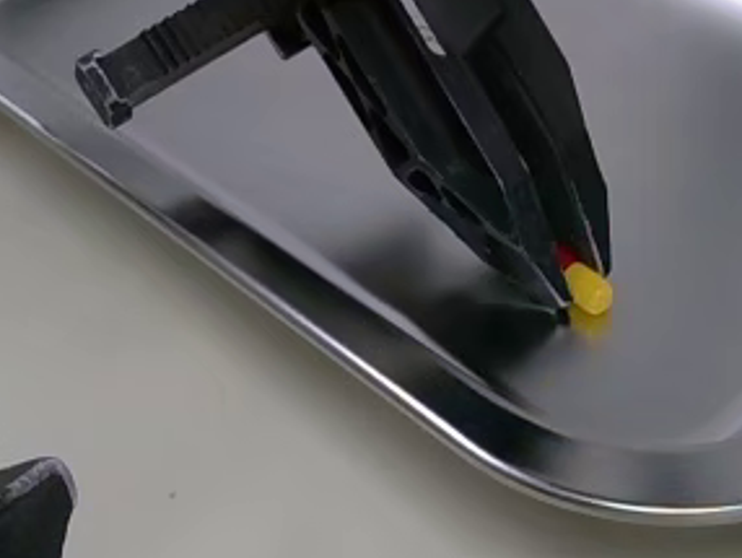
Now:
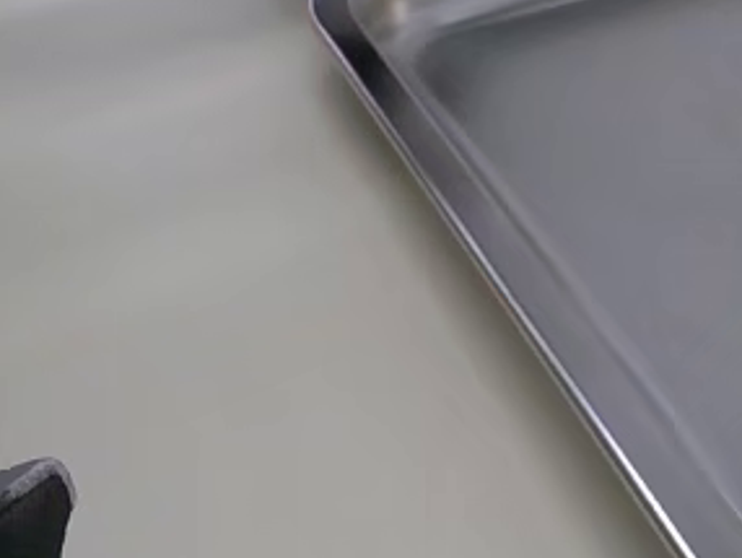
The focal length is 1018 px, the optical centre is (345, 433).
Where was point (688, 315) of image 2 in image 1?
[293, 174]
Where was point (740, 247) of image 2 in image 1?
[323, 108]
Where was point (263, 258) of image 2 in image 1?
out of view
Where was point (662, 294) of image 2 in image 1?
[267, 163]
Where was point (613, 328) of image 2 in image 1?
[232, 203]
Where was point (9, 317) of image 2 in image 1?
out of view
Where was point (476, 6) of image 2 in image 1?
out of view
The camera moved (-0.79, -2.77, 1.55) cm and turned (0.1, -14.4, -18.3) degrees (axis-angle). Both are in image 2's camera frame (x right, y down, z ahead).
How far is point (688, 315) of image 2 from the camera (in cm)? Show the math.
Same point in image 1: (293, 174)
Lens distortion: small
With the camera's turn undone = (293, 174) rotated by (-0.1, 14.4, 18.3) degrees = (635, 207)
Parallax in y = 207 - 315 = -108 px
Pixels from centre = 207 - 433 = -226 px
Depth = (focal length · move down - pixels from centre · move ahead) / parallax = (1018 · (-2.77) - (-226) · 1.55) / (-108) = (-2819.86 - (-350.3)) / (-108) = -2469.56 / (-108) = 22.9 cm
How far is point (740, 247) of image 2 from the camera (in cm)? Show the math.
Same point in image 1: (323, 108)
Lens distortion: small
With the camera's turn undone = (323, 108) rotated by (-0.1, 14.4, 18.3) degrees = (687, 149)
Parallax in y = 149 - 247 = -98 px
Pixels from centre = 149 - 433 = -284 px
Depth = (focal length · move down - pixels from centre · move ahead) / parallax = (1018 · (-2.77) - (-284) · 1.55) / (-98) = (-2819.86 - (-440.2)) / (-98) = -2379.66 / (-98) = 24.3 cm
